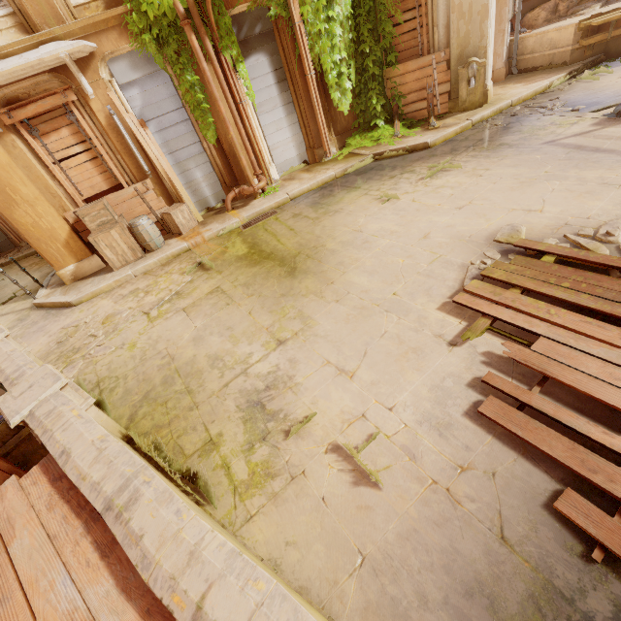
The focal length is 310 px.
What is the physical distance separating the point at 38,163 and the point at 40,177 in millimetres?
297

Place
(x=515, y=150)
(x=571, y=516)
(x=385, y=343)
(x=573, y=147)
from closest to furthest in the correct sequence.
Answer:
(x=571, y=516) → (x=385, y=343) → (x=573, y=147) → (x=515, y=150)

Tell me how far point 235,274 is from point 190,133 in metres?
4.89

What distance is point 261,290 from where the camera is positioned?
18.1 feet

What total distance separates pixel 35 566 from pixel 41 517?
0.35 m

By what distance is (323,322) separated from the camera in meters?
4.40

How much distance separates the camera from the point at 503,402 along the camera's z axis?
2.77 metres

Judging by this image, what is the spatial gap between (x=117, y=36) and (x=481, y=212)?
8500mm

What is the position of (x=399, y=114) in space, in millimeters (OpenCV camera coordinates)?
(2855, -6287, 9984)

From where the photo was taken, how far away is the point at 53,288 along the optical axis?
841 cm

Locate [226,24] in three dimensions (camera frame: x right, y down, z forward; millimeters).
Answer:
(-1968, -6701, 7281)

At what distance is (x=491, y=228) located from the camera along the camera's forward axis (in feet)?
16.0

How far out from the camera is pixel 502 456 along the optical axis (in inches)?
99.7

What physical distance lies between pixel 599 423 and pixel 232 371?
379 centimetres

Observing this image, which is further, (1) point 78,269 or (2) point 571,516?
(1) point 78,269

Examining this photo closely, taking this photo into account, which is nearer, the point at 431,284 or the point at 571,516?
the point at 571,516

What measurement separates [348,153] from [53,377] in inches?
371

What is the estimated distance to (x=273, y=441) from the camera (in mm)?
3238

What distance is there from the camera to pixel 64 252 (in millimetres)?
7992

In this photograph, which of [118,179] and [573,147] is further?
[118,179]

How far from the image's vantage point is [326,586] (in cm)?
225

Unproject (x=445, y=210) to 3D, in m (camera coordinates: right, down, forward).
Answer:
(2.50, -1.85, 5.73)

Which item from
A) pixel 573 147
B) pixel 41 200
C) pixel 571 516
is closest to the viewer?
pixel 571 516
